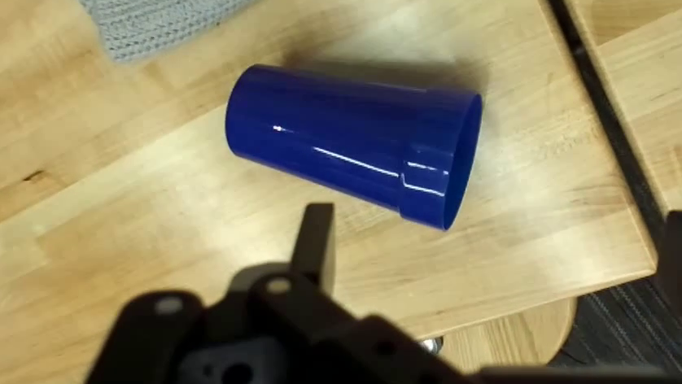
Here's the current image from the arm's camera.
For this image, is the point at column 246, row 212 less than 20 cm away from the camera? Yes or no?

no

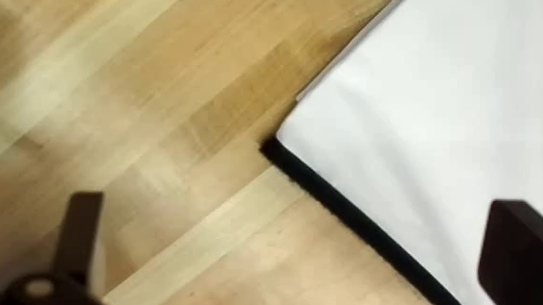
For this image, is the worktop @ column 132, row 45 less than 45 cm away from the camera? Yes or no?

yes

